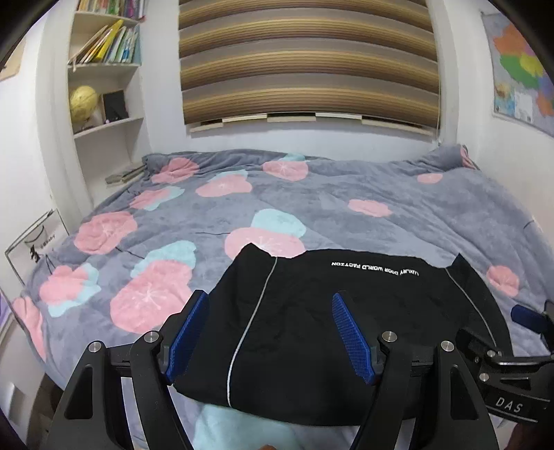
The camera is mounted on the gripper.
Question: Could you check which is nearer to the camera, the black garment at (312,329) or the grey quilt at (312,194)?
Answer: the black garment

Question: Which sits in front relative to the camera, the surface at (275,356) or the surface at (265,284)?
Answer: the surface at (275,356)

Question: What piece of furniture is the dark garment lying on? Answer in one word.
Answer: Bed

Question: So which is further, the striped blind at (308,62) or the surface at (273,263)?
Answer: the striped blind at (308,62)

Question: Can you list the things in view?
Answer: There is a bed with a patterned cover, a black garment, robot grippers, a striped blind, shelves with books and a globe, and a colourful picture on the wall.

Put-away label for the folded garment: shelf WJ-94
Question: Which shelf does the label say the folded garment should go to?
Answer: The folded garment should go to shelf WJ-94.

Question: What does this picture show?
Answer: Black robot grippers reach over a dark garment spread on a bed with a patterned grey cover, in a room with a striped blind and white shelves.

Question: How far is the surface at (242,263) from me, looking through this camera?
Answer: 38.9 centimetres

